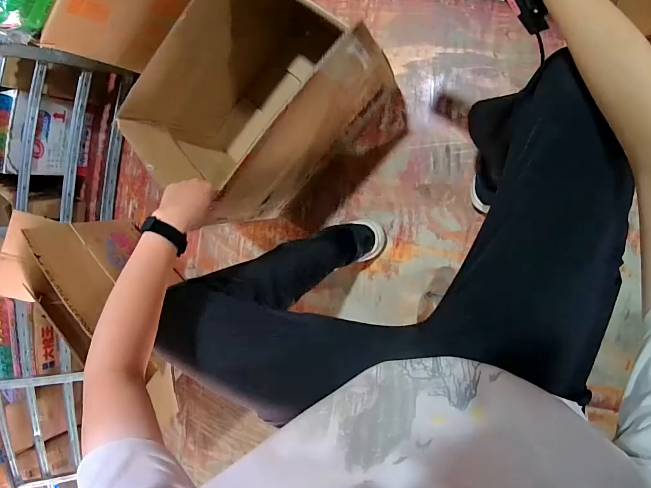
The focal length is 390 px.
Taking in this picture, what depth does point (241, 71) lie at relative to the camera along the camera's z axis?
0.907 m

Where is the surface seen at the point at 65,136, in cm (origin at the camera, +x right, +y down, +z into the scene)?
(-90.5, -37.6, 111.2)

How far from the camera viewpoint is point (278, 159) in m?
0.679

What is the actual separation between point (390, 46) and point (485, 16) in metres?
0.257

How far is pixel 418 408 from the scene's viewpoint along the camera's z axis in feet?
1.127

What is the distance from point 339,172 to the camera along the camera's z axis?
939mm

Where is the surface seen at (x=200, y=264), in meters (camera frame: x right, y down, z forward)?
(-0.376, 0.065, 1.134)

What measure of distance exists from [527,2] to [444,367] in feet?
1.272

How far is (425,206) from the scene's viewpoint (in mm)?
884

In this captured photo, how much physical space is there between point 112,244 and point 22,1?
69.1 centimetres

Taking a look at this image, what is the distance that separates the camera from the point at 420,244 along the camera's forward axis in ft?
2.931

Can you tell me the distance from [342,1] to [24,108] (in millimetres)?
1026

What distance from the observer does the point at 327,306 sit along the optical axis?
38.41 inches

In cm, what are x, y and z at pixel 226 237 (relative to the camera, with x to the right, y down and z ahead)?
(-27.7, -1.8, 107.6)

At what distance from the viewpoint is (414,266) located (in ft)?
2.971

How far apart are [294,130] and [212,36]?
1.000 ft

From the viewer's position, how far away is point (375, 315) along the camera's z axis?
37.83 inches

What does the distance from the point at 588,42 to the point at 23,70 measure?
1.397 metres
